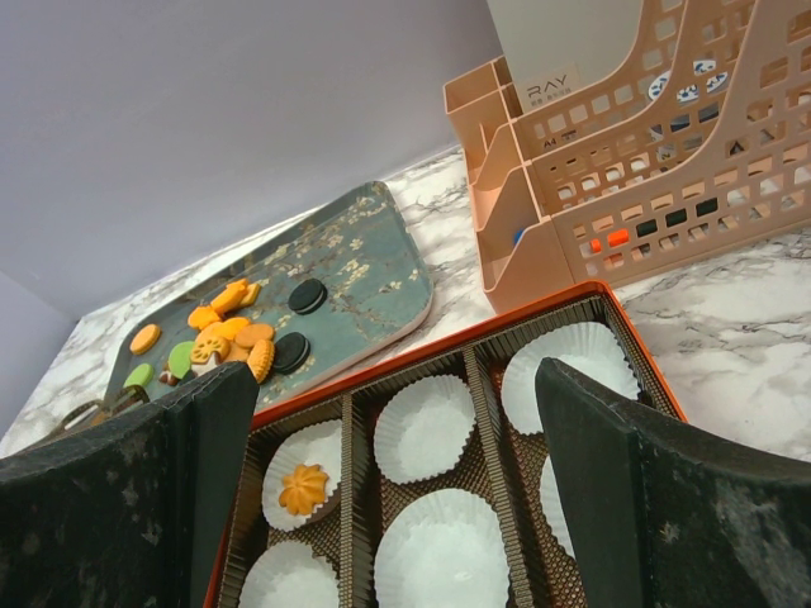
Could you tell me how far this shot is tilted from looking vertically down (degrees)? 51
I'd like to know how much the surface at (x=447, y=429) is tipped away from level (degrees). 7
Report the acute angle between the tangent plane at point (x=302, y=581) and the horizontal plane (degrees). 9
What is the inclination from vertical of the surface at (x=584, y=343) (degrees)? 46
